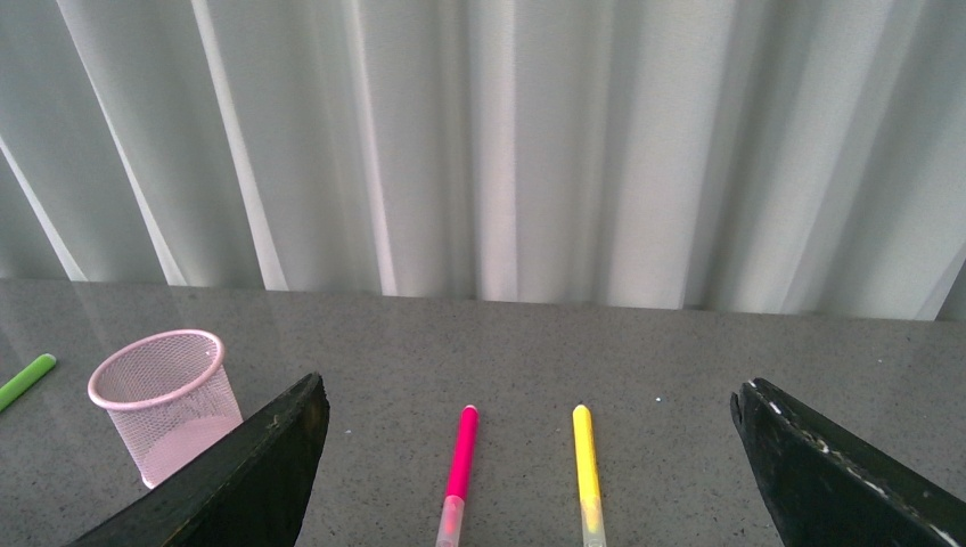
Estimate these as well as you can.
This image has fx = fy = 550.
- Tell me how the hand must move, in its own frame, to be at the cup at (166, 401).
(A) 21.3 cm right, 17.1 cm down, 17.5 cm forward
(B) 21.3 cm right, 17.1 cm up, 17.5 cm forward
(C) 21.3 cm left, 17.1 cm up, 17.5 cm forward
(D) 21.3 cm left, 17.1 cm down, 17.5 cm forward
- (D)
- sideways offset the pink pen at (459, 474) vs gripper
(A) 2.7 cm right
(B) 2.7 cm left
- (B)
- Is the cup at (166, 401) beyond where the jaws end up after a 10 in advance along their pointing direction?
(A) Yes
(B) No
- (B)
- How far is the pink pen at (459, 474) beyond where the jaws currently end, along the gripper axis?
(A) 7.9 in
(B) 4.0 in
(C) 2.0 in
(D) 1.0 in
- (A)
